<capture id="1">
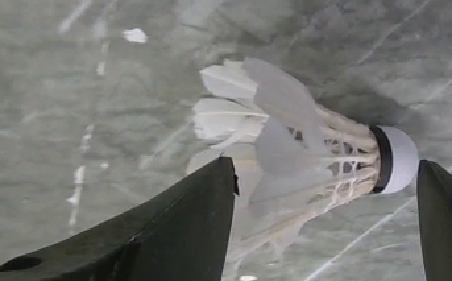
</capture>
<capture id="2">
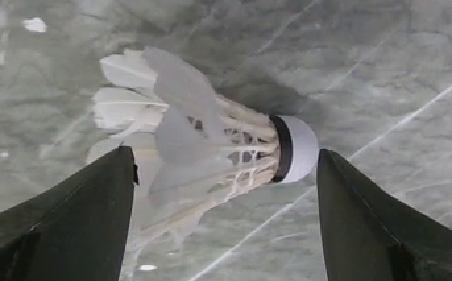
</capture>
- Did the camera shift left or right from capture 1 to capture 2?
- Right
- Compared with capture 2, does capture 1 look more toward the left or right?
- Left
